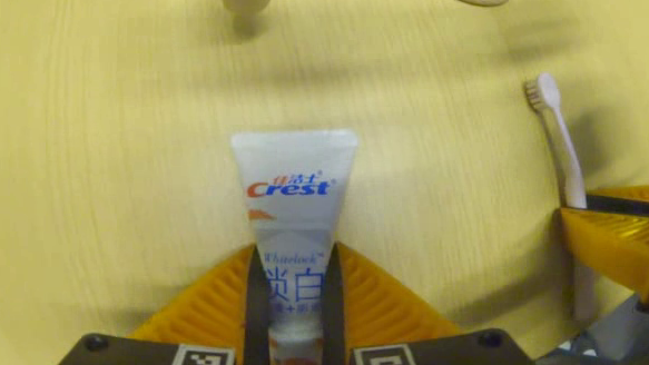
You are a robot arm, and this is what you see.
please estimate depth for pixel 20,256
No need to be exact. Reply in plain English.
=> The camera sees pixel 20,256 at a depth of 14 cm.
Determine the distance from pixel 165,161 to pixel 566,35. No need to be exact. Reply in plain English.
=> The distance of pixel 165,161 from pixel 566,35 is about 28 cm.
Could you work out the distance between the pale wooden tabletop at 28,120 and pixel 381,130? No need to be exact. Reply in plain English.
=> Taking depth into account, the pale wooden tabletop at 28,120 and pixel 381,130 are 19 cm apart.
quick check: pixel 381,130 or pixel 136,347 closer to cam? Reply in plain English.
=> Pixel 381,130 and pixel 136,347 differ in depth, and the closer of them is pixel 136,347.
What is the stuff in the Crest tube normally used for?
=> Cleaning teeth
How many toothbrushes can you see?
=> There is one toothbrush.
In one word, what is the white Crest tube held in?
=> Gripper
